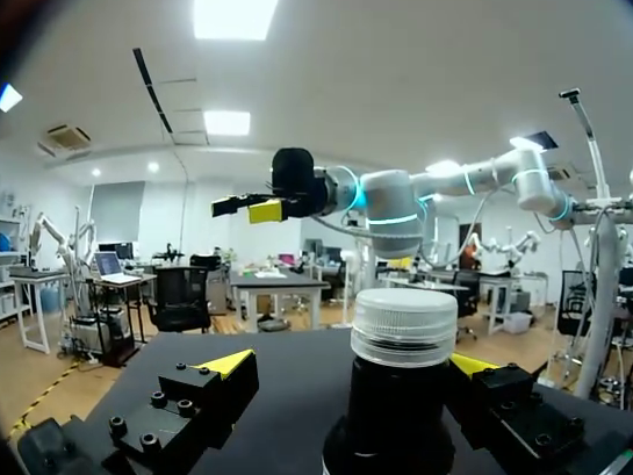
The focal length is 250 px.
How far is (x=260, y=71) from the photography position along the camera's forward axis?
1668mm

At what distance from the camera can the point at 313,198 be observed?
1.229ft

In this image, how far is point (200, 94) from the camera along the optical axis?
1.87 meters

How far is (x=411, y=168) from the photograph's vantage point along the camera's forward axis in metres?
3.64

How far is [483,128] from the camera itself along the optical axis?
2.10 m

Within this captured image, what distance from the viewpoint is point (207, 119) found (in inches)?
89.63

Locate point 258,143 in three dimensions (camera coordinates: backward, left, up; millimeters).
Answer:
(-3043, 783, 1250)

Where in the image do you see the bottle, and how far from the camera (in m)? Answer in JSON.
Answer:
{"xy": [395, 437], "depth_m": 0.062}

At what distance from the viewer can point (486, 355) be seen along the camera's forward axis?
2.09 metres

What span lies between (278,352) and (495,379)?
531 millimetres

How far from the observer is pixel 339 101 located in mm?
2136

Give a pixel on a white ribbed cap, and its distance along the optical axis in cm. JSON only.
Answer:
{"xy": [402, 323], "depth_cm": 7.3}

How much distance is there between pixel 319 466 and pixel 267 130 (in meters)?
3.02

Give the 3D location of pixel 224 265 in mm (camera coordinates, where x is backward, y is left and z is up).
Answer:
(-3647, 1439, -409)

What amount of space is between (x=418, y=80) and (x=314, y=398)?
224.5 cm

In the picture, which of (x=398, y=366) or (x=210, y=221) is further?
(x=210, y=221)

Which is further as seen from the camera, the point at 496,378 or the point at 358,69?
the point at 358,69

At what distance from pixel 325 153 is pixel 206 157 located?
172.7cm

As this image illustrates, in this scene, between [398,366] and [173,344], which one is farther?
[173,344]
